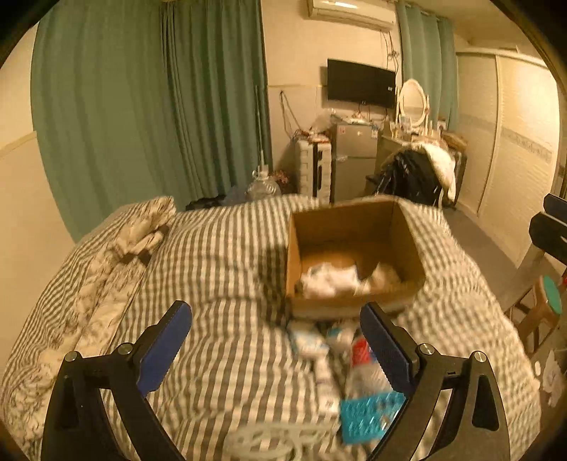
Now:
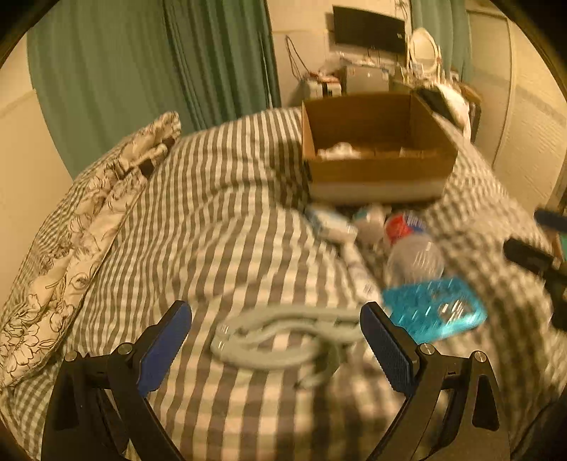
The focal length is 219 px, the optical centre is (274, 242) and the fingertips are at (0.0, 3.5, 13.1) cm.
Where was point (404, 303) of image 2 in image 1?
[356, 412]
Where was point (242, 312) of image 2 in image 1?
[239, 426]
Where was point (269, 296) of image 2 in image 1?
[257, 415]
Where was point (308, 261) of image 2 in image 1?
[285, 383]
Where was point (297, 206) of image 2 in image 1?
[280, 322]
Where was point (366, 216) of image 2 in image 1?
[337, 336]
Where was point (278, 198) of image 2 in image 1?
[264, 316]
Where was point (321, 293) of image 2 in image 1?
[293, 411]
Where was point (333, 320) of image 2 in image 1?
[299, 432]
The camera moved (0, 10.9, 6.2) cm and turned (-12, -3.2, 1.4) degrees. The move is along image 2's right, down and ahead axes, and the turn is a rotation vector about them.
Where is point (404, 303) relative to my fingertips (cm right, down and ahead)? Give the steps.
In image 1: (356, 412)
Lens distortion: too large to triangulate
Estimated depth ≈ 16.3 cm
Right of the camera ≈ 11.5 cm
Down from the camera ≈ 5.4 cm
Offset = (right, down, depth) - fingertips = (11.5, 5.4, 16.3) - (0.0, 3.5, 13.1) = (11.5, 1.9, 3.2) cm
Is that point where the fingertips would close? no
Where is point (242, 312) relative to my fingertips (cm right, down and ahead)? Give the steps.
In image 1: (239, 426)
Lens distortion: too large to triangulate
Estimated depth ≈ 14.0 cm
Right of the camera ≈ -2.2 cm
Down from the camera ≈ 4.7 cm
Offset = (right, down, depth) - fingertips = (-2.2, 4.7, 14.0) - (0.0, 3.5, 13.1) = (-2.2, 1.2, 0.9) cm
Is that point where the fingertips would close? maybe
